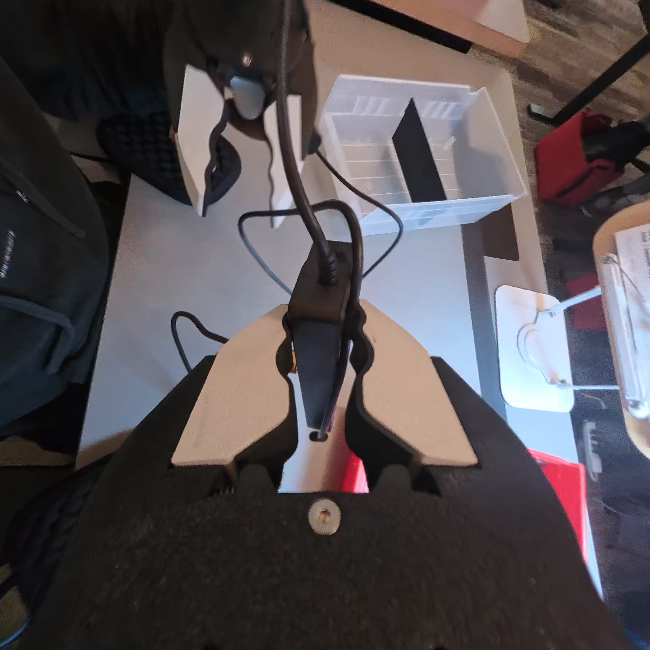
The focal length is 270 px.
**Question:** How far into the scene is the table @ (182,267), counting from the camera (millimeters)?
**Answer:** About 377 millimeters

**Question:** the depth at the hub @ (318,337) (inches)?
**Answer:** About 4.6 inches

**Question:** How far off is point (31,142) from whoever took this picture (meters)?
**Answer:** About 0.277 meters

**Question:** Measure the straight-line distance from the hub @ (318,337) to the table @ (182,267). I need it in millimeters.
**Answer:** About 336 millimeters

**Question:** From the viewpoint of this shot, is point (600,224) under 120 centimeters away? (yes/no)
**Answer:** No

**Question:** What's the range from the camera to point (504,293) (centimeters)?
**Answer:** About 52.1 centimeters

